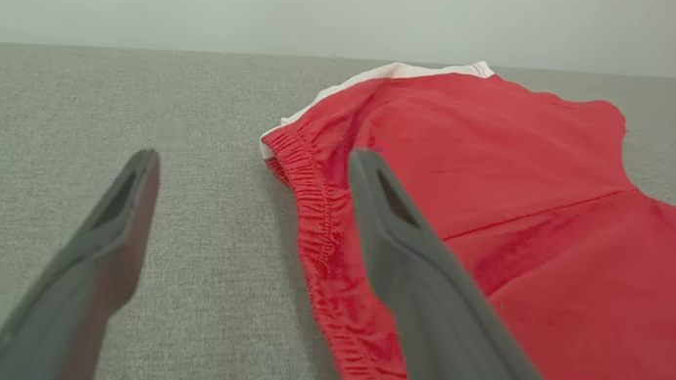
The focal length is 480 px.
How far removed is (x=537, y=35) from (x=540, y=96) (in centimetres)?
30.7

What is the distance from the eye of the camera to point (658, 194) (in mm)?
344

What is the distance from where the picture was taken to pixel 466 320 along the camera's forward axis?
2.86 inches

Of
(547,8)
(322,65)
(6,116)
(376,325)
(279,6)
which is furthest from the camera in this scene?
(547,8)

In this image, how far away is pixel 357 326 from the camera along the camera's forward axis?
20.6 cm

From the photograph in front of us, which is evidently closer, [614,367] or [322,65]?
[614,367]

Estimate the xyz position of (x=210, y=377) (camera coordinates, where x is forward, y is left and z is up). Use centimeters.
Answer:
(18.9, 4.9, -7.2)

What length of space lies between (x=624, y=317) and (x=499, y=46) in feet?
1.617

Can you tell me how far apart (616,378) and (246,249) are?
164 mm

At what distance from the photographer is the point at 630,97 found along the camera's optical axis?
19.00 inches

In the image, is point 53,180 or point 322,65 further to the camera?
point 322,65

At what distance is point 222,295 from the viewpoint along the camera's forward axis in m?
0.212

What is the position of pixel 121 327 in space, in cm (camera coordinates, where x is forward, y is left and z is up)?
(19.1, 8.7, -5.7)

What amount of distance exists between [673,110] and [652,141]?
10.1 centimetres

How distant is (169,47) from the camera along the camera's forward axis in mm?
540

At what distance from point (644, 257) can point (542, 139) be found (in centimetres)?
9.3

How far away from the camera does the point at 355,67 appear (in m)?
0.428

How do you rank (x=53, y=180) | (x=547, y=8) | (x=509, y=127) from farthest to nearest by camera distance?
(x=547, y=8), (x=509, y=127), (x=53, y=180)

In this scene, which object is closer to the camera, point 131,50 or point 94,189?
point 94,189

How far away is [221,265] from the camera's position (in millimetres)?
222

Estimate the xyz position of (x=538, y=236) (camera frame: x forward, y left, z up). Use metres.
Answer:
(0.266, -0.098, -0.022)

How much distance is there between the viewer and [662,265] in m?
0.282

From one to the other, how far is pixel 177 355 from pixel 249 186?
0.325 ft
